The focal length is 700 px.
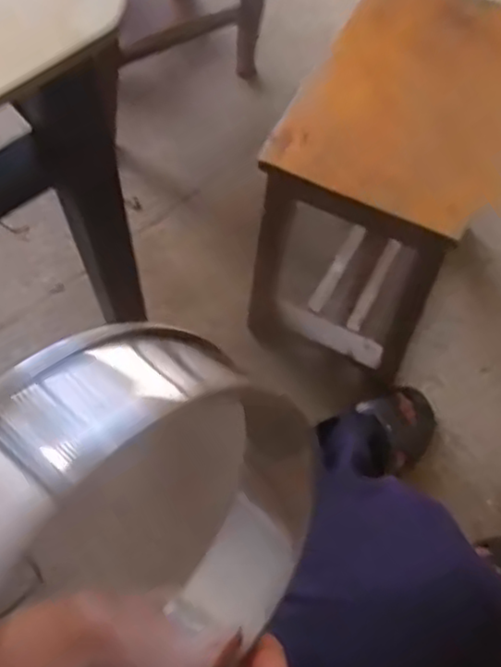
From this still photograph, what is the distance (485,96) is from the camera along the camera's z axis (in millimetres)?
783

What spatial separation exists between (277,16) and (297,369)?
69.3 centimetres

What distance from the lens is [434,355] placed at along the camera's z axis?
113.2 centimetres

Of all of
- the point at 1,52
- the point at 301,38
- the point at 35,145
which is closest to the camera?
the point at 1,52

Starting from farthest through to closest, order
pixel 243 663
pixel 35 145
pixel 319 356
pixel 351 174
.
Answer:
pixel 319 356 > pixel 351 174 > pixel 35 145 > pixel 243 663

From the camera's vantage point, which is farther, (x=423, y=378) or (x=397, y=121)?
(x=423, y=378)

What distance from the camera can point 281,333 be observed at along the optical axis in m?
1.086

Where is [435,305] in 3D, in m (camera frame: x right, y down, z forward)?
(0.297, -0.044, 1.157)

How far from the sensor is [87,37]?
0.406 m

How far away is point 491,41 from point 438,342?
46.7cm

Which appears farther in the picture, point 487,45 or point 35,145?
point 487,45

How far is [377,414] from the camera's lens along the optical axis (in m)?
1.004

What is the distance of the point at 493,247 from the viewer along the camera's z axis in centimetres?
117.8

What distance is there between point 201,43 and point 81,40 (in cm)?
94.3

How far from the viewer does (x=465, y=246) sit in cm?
117.3

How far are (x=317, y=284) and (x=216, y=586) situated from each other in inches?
34.55

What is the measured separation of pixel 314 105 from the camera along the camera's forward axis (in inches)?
31.00

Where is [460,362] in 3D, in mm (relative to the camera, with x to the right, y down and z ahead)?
(330, 47, 1131)

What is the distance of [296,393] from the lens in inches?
42.99

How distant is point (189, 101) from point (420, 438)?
2.333 ft

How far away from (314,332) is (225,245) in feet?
0.784

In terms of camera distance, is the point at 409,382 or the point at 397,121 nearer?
the point at 397,121

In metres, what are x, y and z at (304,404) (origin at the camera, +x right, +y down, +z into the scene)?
(0.082, 0.110, 1.081)
